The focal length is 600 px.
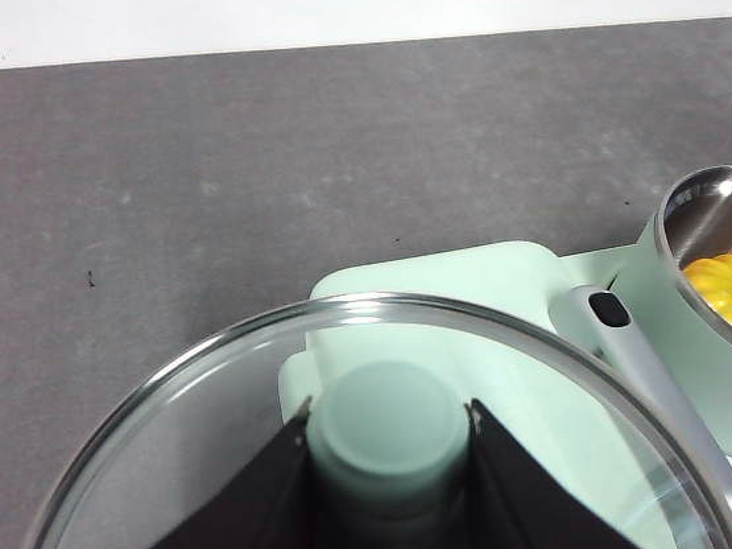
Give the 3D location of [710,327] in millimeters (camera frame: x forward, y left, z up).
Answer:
(296, -173, -27)

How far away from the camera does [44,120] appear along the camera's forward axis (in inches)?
21.34

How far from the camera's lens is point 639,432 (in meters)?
0.149

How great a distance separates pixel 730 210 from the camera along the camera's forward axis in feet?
1.223

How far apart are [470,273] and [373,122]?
271 millimetres

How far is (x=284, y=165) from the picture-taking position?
0.534 meters

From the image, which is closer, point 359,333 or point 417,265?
point 359,333

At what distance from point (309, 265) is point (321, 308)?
0.973 ft

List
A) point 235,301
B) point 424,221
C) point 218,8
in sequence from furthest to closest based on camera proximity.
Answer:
point 218,8 → point 424,221 → point 235,301

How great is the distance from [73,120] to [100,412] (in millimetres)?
294

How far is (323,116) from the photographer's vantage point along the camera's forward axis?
22.93 inches

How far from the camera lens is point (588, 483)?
151 millimetres

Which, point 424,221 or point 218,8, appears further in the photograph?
point 218,8

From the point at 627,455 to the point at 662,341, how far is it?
0.203 metres

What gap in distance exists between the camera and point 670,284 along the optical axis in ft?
1.032

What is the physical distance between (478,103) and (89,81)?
1.244 ft

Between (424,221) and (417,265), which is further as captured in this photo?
(424,221)

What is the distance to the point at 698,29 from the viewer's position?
0.750m

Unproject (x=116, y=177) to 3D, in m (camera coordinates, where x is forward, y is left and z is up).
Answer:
(0.506, 0.205, 0.080)

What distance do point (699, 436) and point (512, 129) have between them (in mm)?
393

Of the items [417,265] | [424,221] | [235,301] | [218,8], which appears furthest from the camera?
[218,8]

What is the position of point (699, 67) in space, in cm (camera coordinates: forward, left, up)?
(69.3, -39.1, 24.2)

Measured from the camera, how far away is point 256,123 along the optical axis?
56.8 cm
